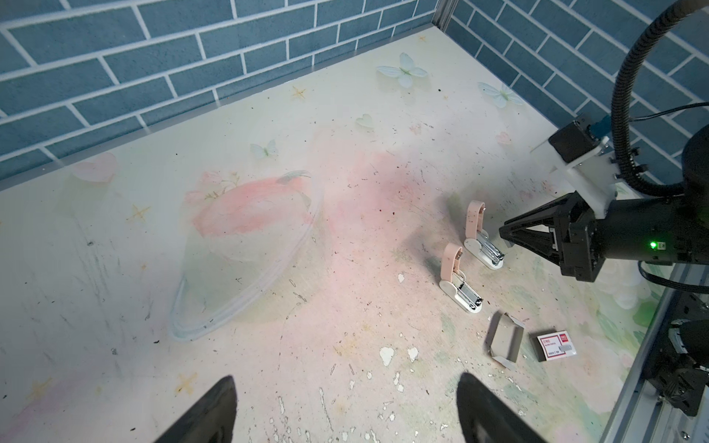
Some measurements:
Between the open staple box at (506, 337) and the image centre, which has the smaller pixel x-coordinate, the object or the centre? -> the centre
Someone directly behind the camera, looking where it looks, wants to face the red-and-white box at (556, 345). Should they turn right or left? -> right
Sliding the camera sideways to get the open staple box at (506, 337) out of the shot quickest, which way should it move, left or right? -> left
